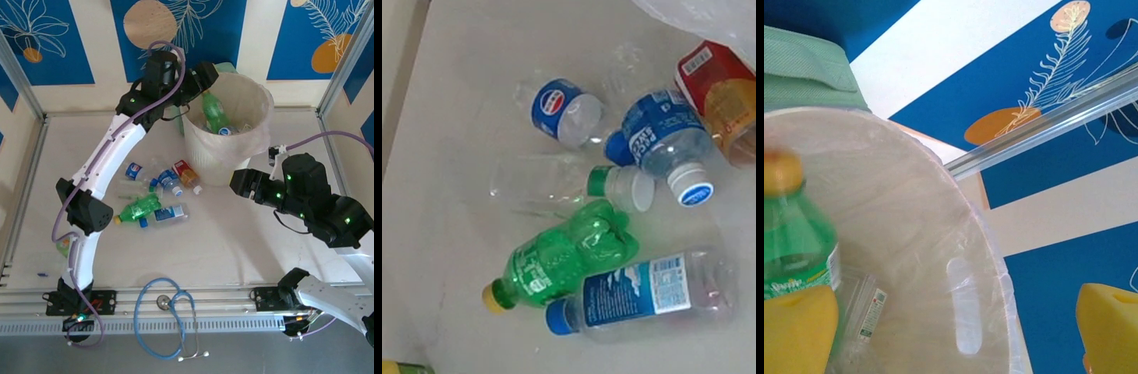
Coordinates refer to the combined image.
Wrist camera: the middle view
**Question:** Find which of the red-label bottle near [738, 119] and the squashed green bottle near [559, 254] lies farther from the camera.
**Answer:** The squashed green bottle is the farther one.

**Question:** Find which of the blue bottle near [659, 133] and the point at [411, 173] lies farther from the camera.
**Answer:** The point at [411, 173] is the farther one.

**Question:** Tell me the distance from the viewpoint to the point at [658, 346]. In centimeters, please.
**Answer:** About 45.0 centimeters from the camera.

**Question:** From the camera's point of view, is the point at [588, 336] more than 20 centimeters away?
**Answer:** yep

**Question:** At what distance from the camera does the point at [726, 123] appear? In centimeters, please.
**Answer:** Roughly 40.9 centimeters from the viewpoint.

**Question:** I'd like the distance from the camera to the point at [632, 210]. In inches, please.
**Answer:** Around 19.0 inches.

